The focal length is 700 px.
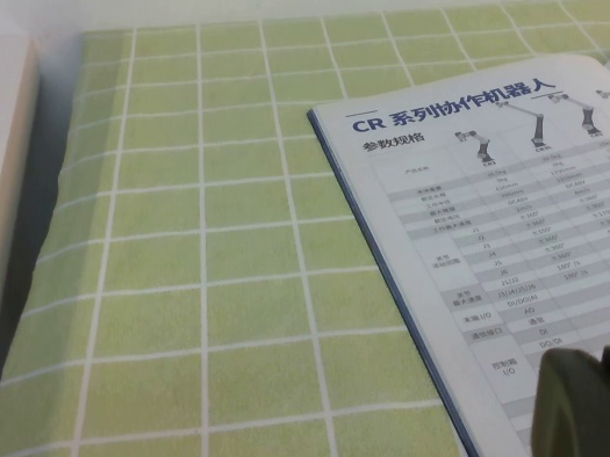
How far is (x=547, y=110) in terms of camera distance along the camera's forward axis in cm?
46.9

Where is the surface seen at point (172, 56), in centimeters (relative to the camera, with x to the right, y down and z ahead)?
(-10.3, -13.4, 54.8)

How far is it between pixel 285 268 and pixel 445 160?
13.4cm

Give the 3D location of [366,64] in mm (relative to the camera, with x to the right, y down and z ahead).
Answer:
(47, -125, 533)

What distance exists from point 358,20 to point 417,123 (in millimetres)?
175

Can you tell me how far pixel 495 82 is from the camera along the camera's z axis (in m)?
0.501

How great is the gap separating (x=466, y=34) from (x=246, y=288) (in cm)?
33.2

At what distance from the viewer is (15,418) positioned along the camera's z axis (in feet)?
0.954

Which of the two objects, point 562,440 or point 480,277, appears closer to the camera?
point 562,440

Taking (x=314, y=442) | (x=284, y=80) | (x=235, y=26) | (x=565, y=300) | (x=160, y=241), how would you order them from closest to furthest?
(x=314, y=442), (x=565, y=300), (x=160, y=241), (x=284, y=80), (x=235, y=26)

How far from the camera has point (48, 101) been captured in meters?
0.620

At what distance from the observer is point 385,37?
56.9cm

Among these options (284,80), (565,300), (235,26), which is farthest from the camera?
(235,26)

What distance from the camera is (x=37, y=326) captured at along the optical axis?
33.0 cm

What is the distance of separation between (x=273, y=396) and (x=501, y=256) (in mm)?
143

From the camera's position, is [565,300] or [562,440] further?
[565,300]

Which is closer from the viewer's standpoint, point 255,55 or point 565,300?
point 565,300

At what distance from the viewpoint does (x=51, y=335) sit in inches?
12.80

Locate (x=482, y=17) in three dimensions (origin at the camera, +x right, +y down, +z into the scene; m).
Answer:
(0.151, -0.179, 0.595)

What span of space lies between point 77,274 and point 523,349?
0.717 feet

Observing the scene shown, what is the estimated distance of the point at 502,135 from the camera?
1.470ft

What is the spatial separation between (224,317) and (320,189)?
4.37 inches

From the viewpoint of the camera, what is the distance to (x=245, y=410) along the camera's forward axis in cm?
29.2
